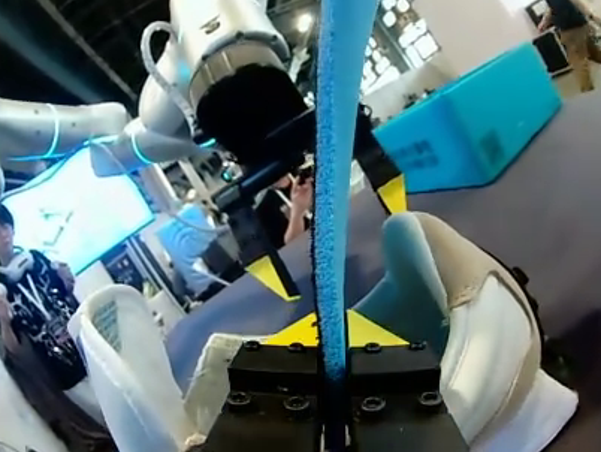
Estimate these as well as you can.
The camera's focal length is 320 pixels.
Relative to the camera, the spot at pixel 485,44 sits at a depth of 4.266 m.
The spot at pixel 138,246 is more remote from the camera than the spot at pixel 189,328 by 3.339 m.
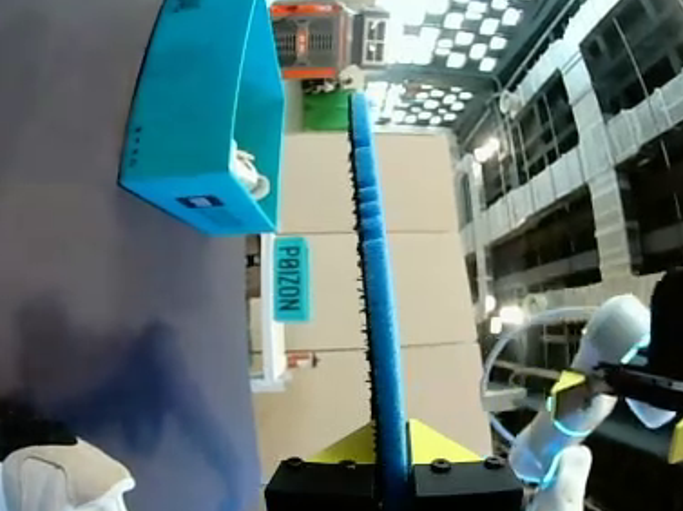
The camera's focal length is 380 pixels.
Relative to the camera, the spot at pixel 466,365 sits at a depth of 2.236 m.
